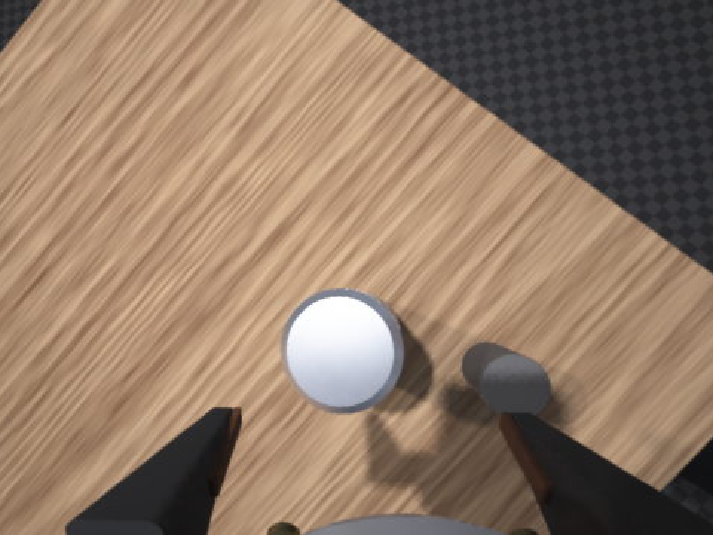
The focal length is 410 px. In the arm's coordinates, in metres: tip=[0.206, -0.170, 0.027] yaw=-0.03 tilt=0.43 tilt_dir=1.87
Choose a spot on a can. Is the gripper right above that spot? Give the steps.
Can: pixel (342, 349)
Where the gripper would land: (377, 379)
Gap right in the image ≈ -0.014 m
Gap up in the image ≈ 0.012 m
Image right, in the arm's axes = (cos(yaw), sin(yaw)) = (cos(-0.03), sin(-0.03)) = (1.000, -0.030)
Image up, in the arm's axes = (-sin(yaw), cos(yaw)) = (0.030, 1.000)
Move = gap right × image right + gap up × image up = -0.014 × (1.000, -0.030) + 0.012 × (0.030, 1.000) = (-0.014, 0.012) m
Target = tip + move = (0.206, -0.170) + (-0.014, 0.012) = (0.192, -0.158) m
Distance to move = √((-0.014)² + 0.012²) = 0.018 m
Lined up (within 0.02 m)? 0.018 < 0.02, so yes
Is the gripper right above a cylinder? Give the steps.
Cylinder: pixel (505, 379)
Where the gripper would land: (377, 379)
Gap right in the image ≈ 0.065 m
Gap up in the image ≈ -0.008 m
Image right, in the arm's axes = (cos(yaw), sin(yaw)) = (cos(-0.03), sin(-0.03)) = (1.000, -0.030)
Image up, in the arm's axes = (-sin(yaw), cos(yaw)) = (0.030, 1.000)
Move = gap right × image right + gap up × image up = 0.065 × (1.000, -0.030) + (-0.008) × (0.030, 1.000) = (0.065, -0.010) m
Target = tip + move = (0.206, -0.170) + (0.065, -0.010) = (0.271, -0.180) m
Distance to move = √(0.065² + (-0.010)²) = 0.066 m
Lined up (within 0.02 m)? 0.066 ≥ 0.02, so no
